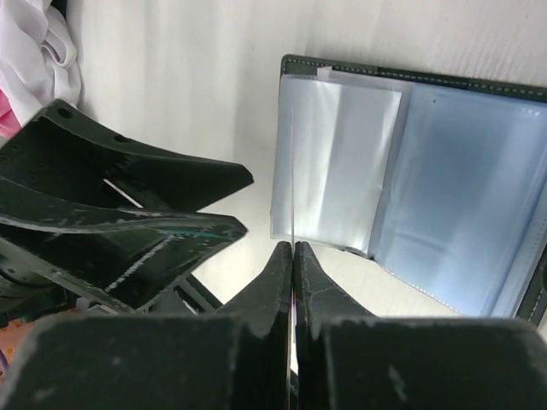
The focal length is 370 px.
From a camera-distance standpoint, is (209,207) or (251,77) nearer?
(251,77)

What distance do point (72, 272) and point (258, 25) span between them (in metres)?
0.188

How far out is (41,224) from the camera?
0.561ft

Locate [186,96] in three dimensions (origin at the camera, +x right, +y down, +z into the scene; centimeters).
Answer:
(-7.6, -9.6, 33.2)

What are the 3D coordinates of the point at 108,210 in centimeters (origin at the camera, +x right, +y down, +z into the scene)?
(-8.0, 0.3, 18.6)

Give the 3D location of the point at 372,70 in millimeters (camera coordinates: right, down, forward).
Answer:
(50, -68, 184)

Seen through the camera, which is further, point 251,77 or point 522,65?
point 251,77

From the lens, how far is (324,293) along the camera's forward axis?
0.090m

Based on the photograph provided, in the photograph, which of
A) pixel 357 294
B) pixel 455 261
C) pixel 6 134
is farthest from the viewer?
pixel 6 134

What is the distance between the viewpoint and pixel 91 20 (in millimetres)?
458

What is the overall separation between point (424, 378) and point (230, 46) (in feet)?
0.924

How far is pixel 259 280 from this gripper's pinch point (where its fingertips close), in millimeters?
49

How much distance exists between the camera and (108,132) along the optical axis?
22.8 cm

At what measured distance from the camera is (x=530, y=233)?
0.142 meters

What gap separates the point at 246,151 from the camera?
0.929 ft

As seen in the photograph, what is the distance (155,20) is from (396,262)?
305mm

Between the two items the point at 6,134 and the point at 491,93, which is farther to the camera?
the point at 6,134

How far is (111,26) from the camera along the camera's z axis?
16.56 inches

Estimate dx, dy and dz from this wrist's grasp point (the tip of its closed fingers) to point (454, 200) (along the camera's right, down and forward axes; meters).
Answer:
(0.075, -0.019, 0.014)

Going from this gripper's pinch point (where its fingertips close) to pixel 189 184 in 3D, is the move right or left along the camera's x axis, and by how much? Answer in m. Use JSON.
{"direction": "left", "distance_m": 0.060}

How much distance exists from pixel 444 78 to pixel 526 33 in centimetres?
3.4

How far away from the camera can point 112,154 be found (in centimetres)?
22.1

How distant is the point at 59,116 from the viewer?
215 mm

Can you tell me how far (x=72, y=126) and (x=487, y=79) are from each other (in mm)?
215

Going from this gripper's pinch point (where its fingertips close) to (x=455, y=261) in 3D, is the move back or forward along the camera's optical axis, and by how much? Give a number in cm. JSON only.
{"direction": "forward", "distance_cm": 2.4}

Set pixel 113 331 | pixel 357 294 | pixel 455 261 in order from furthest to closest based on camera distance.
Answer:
pixel 357 294
pixel 455 261
pixel 113 331

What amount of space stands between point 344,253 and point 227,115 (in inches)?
5.62
